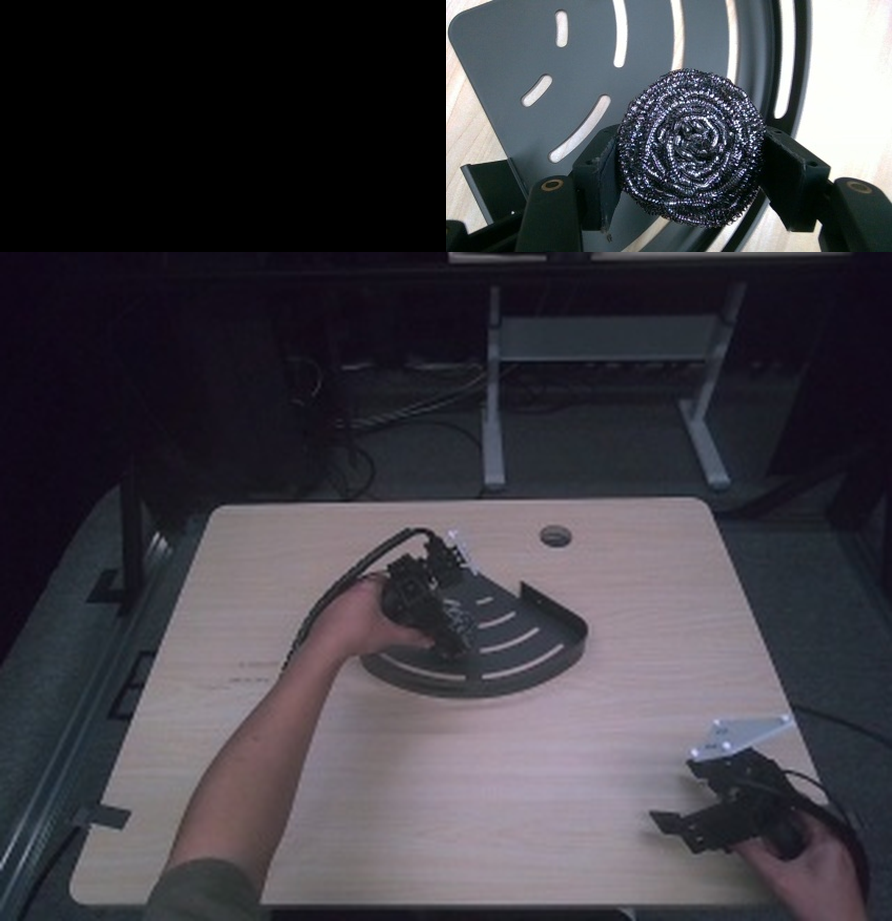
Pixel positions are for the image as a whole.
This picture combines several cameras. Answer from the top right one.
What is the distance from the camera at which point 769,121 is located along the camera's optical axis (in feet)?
0.518

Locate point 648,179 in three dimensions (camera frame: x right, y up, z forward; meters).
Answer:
(-0.007, -0.019, 0.081)

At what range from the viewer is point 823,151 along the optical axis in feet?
0.559

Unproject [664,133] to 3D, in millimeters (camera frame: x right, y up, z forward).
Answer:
(-2, -3, 80)

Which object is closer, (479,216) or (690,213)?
(690,213)

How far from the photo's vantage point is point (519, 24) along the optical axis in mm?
153

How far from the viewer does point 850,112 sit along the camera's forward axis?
0.174 m

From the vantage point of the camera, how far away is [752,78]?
0.545 feet

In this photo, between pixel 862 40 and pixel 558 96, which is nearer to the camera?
pixel 558 96

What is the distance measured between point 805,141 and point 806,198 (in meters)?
0.116

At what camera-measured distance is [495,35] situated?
15.1 centimetres

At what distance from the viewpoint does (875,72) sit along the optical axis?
17.8 centimetres

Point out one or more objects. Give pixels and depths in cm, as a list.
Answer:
- dark fan-shaped slotted metal tray (511, 58): 15.1 cm

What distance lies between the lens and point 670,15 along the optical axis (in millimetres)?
163

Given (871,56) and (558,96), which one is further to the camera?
(871,56)

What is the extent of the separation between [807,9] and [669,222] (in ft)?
0.616

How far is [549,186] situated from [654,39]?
12.6 cm

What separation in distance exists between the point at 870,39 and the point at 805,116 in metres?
0.085
